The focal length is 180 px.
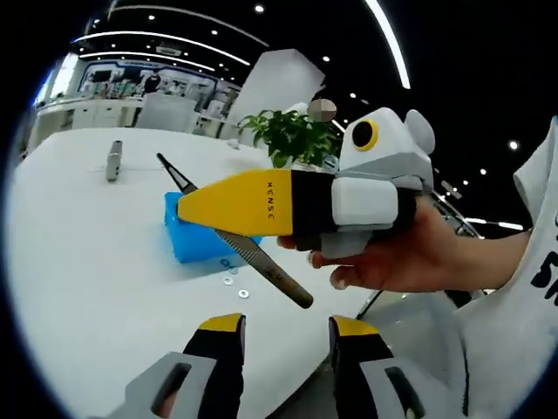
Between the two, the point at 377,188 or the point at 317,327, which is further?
the point at 317,327

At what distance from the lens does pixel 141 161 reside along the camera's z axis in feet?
1.266

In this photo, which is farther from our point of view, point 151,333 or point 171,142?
point 171,142

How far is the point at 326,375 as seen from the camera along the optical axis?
0.196 m

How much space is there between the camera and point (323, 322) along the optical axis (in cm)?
27.0

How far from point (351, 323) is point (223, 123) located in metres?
3.937

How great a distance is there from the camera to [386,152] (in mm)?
112

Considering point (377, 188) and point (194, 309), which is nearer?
point (377, 188)

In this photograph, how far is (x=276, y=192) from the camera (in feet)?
0.226

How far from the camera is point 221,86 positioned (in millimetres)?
3462

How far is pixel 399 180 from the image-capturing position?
9.2cm

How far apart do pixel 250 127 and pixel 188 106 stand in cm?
104.4

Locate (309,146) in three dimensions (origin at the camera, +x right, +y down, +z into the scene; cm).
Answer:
(7.1, -31.6, 66.4)

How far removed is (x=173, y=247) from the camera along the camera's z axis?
9.63 inches

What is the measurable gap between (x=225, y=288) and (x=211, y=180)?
1.209 ft

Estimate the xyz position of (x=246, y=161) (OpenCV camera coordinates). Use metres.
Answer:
(-0.214, -0.322, 0.832)

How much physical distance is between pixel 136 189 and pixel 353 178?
42.7 centimetres

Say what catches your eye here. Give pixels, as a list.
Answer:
- slim dark metal tweezers (261,263)
